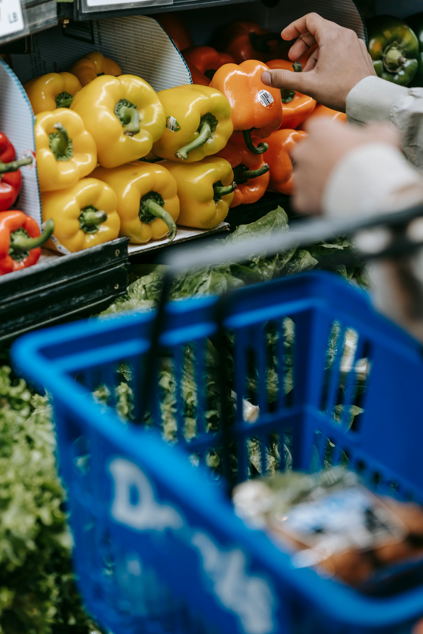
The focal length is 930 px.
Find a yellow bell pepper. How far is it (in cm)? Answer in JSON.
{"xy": [120, 118], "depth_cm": 84.2}
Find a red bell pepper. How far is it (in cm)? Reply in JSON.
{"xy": [245, 170], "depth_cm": 98.3}
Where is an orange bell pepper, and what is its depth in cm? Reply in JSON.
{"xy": [250, 101], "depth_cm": 94.2}
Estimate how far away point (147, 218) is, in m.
0.871
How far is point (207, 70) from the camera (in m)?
0.999
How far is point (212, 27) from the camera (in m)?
1.055
